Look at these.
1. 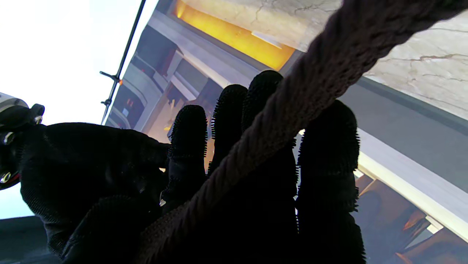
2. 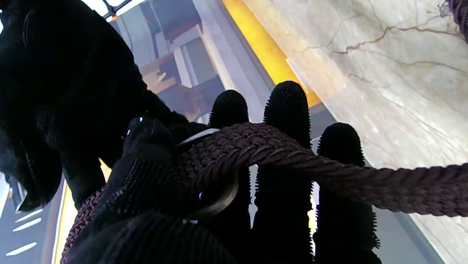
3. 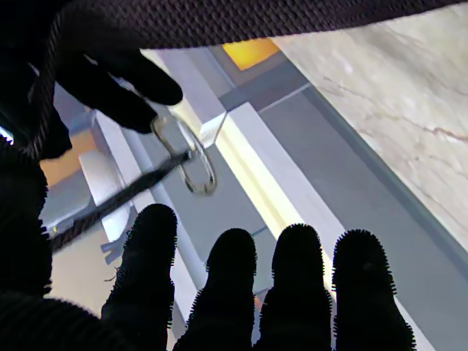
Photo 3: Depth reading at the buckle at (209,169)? 48.0cm.
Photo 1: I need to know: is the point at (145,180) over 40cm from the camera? No.
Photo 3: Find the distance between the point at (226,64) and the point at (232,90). 5.0cm.
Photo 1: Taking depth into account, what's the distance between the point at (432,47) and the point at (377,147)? 19.1cm.
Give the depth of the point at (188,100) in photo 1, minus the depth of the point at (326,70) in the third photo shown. 24.6cm.
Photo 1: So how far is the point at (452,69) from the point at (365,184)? 19.7cm.
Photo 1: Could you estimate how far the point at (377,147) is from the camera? 33.4cm.
